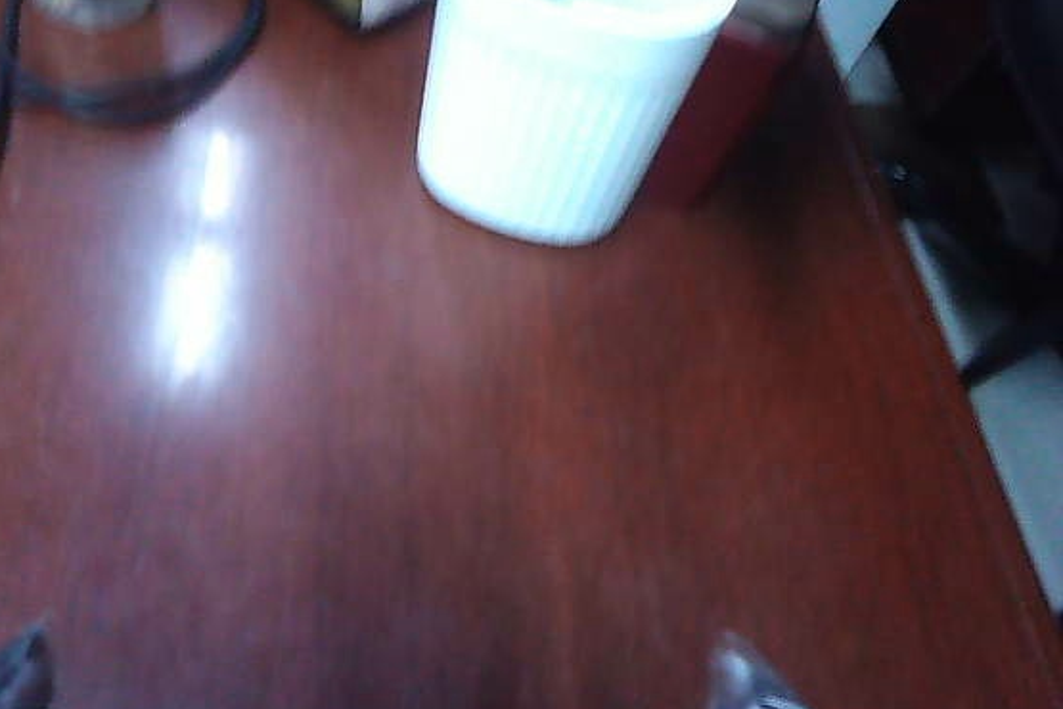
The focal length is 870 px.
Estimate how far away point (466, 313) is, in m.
0.303
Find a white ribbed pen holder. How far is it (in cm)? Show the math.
Position in the image: (554, 87)
Opposite edges: (435, 28), (676, 110)
Apparent size = sqrt((676 - 435)^2 + (110 - 28)^2) = 255 px
Physical size ≈ 8.2 cm
Depth = focal length * physical size / apparent size = 870 * 8.2 / 255 = 28.0 cm
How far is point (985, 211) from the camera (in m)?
1.535
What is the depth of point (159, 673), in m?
0.226
